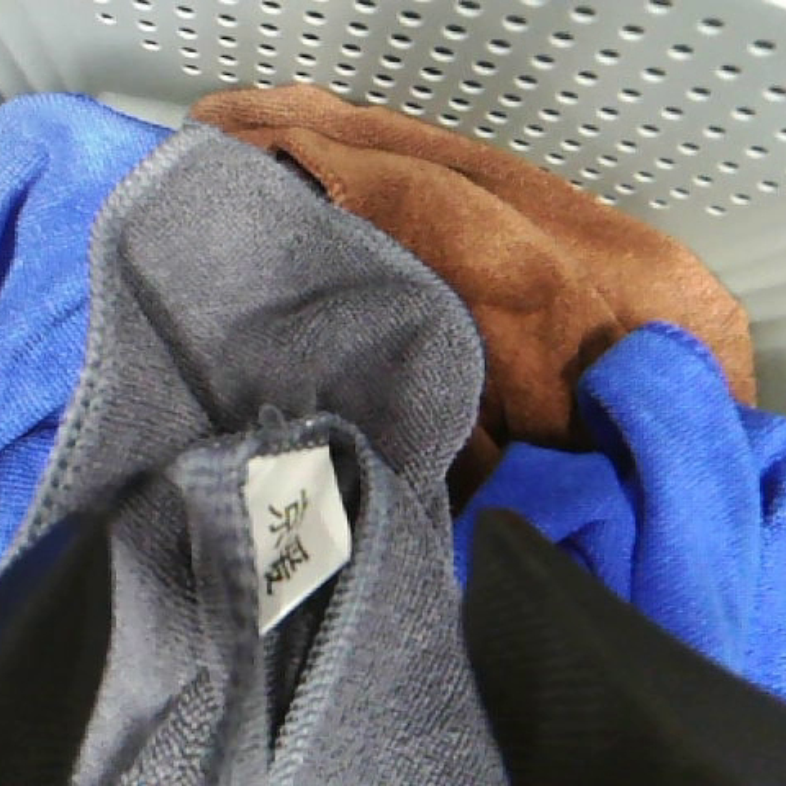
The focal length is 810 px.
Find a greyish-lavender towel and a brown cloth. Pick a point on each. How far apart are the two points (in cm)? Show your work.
Greyish-lavender towel: pixel (262, 323), depth ≈ 17.2 cm
Brown cloth: pixel (557, 274), depth ≈ 21.8 cm
Difference across the image ≈ 7.9 cm
Depth difference = 21.8 − 17.2 = 4.6 cm
Distance = √(difference across the image² + depth difference²) = √(7.9² + 4.6²) = 9.1 cm
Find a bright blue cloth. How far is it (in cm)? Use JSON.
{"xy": [685, 514], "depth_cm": 16.9}
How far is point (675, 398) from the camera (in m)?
0.185
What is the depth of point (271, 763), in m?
0.134
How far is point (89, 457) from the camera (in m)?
0.137
